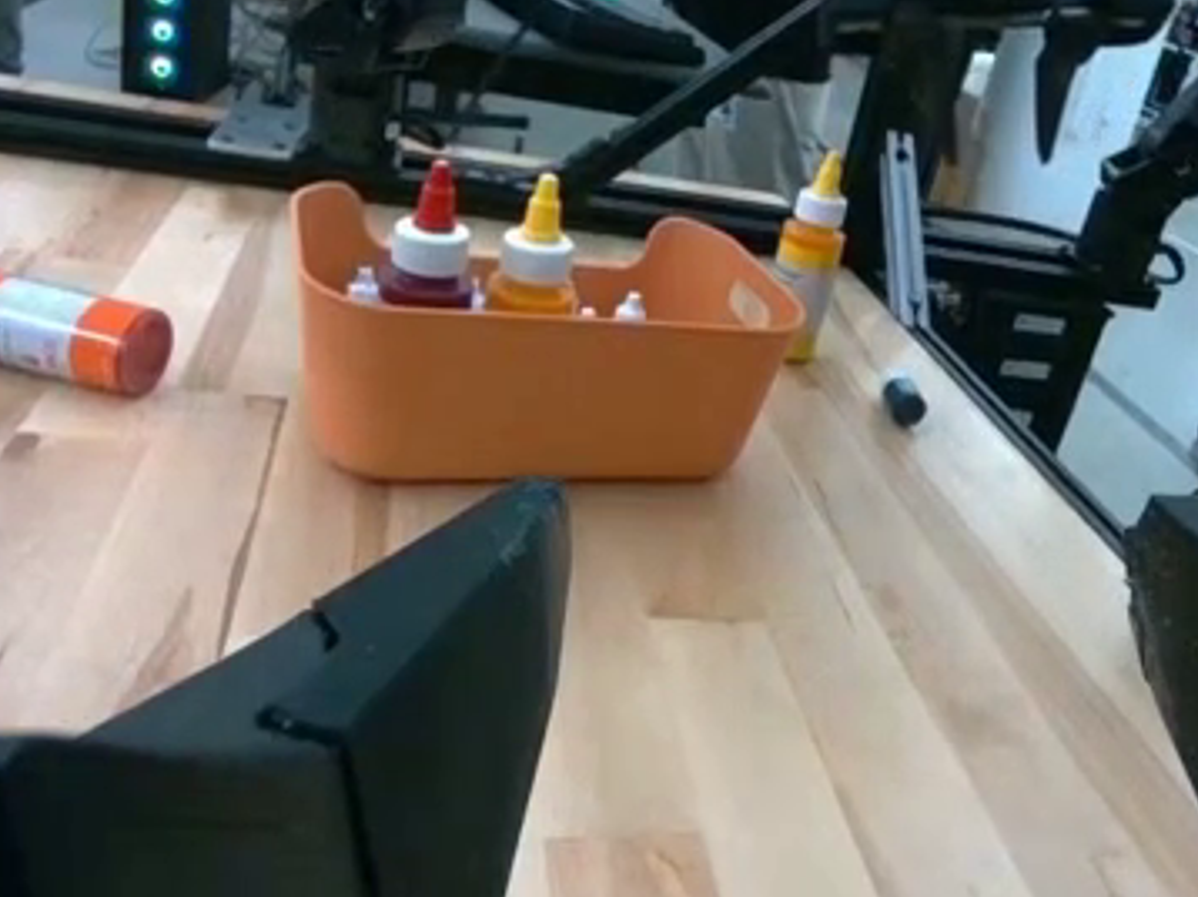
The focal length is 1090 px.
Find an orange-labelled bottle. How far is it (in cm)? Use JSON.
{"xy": [28, 326], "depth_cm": 42.7}
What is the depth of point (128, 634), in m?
0.335
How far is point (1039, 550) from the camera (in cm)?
49.8
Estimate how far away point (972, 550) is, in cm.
48.5
